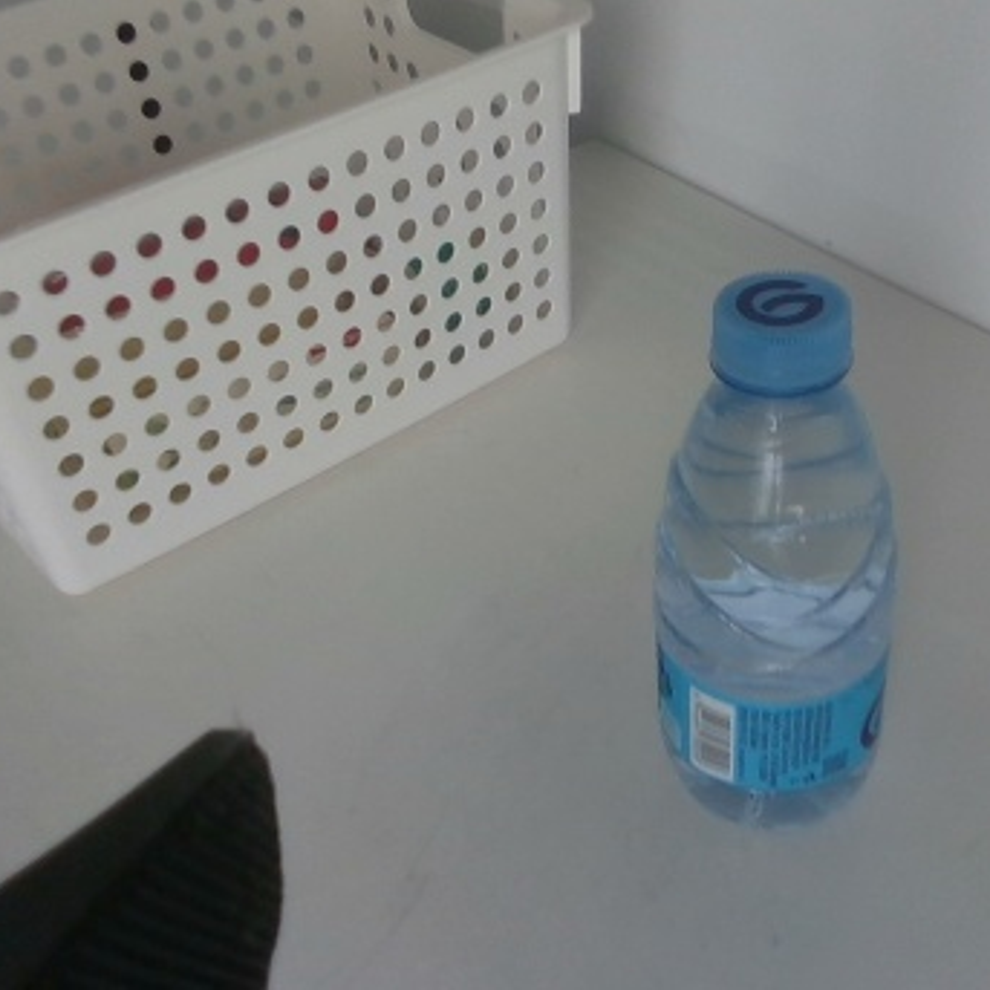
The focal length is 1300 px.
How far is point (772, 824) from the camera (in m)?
0.373
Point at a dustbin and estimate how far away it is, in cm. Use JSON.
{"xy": [232, 269], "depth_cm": 43.9}
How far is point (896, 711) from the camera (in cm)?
40.7
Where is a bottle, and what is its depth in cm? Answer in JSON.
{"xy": [774, 575], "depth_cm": 31.0}
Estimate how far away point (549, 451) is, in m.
0.523
